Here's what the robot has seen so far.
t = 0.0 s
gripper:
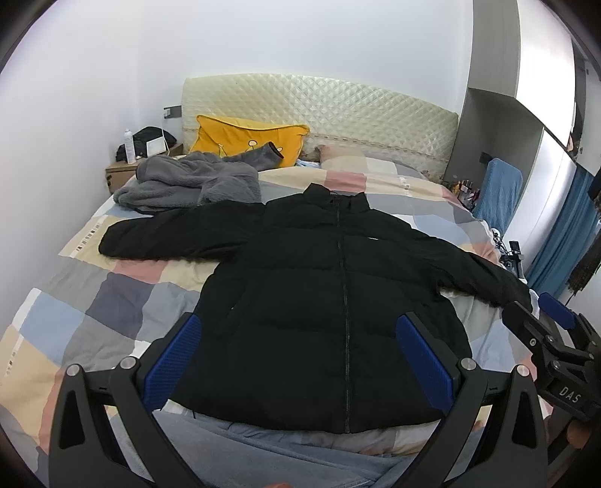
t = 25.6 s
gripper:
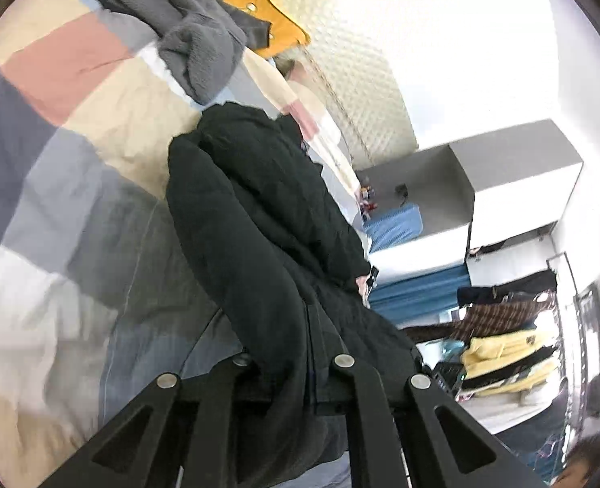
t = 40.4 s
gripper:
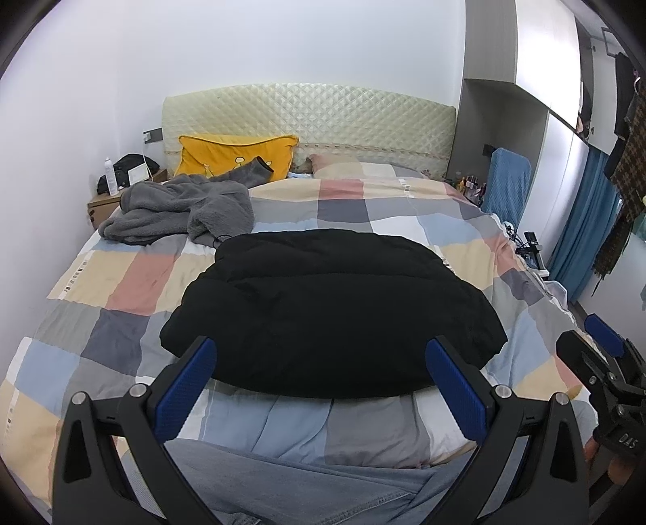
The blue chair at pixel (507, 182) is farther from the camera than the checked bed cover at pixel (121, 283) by 48.7 cm.
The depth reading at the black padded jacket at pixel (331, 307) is 32.5 cm.
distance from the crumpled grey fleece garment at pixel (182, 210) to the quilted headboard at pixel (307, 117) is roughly 84.5 cm
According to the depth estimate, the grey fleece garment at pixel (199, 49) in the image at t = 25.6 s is 33.9 cm from the camera.
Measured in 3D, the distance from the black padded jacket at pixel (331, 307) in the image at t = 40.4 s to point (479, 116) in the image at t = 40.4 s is 167.5 cm.
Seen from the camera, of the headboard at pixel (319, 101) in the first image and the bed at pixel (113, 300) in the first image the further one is the headboard.
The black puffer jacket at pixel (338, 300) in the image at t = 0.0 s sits 42.4 cm from the camera.
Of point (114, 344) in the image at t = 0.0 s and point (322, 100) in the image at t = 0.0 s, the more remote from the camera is point (322, 100) in the image at t = 0.0 s.
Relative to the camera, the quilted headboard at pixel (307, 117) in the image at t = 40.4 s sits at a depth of 116.3 cm.
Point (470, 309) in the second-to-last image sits 106.5 cm from the camera.
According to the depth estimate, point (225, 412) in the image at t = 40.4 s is 31.2 cm from the camera.
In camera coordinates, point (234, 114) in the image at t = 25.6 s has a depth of 31.9 cm.
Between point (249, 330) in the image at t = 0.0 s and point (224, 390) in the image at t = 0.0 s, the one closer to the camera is point (224, 390) in the image at t = 0.0 s.
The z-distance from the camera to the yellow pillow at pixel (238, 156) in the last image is 111.5 cm.
